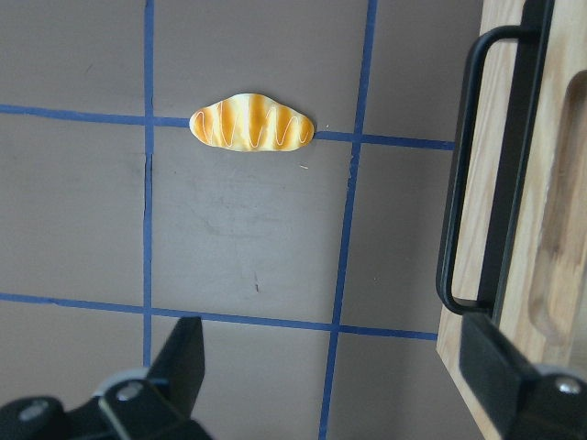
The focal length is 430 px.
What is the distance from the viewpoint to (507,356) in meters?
0.108

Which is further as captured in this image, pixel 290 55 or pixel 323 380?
pixel 323 380

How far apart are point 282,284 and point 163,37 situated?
12.06 inches

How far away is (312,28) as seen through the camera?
0.450 metres

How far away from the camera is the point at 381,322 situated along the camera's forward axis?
51.6cm

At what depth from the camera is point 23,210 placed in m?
0.502

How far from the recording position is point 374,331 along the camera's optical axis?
0.519 metres

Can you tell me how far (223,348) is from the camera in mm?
529

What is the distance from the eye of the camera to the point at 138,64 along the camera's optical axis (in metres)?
0.464

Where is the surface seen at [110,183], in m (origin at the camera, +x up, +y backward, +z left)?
(0.044, -0.492, 0.214)

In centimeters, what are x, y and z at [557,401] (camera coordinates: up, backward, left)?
(-3.9, -9.1, -5.6)

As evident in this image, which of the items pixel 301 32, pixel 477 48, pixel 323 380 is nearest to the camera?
pixel 477 48

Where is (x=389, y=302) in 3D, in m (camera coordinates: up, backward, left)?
(-0.098, -0.511, -0.112)

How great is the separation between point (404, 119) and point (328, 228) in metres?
0.148

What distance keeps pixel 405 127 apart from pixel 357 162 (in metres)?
0.065

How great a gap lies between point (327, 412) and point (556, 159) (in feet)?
1.447

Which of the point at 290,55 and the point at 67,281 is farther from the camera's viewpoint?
the point at 67,281

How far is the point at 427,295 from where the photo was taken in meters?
0.508

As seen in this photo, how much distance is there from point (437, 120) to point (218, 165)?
0.812 ft

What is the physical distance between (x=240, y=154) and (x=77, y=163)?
18.9cm

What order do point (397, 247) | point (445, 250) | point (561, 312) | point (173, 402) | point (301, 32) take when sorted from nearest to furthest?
1. point (173, 402)
2. point (561, 312)
3. point (445, 250)
4. point (301, 32)
5. point (397, 247)

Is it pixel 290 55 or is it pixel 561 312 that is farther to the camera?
pixel 290 55

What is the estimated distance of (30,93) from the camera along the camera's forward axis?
1.558 ft
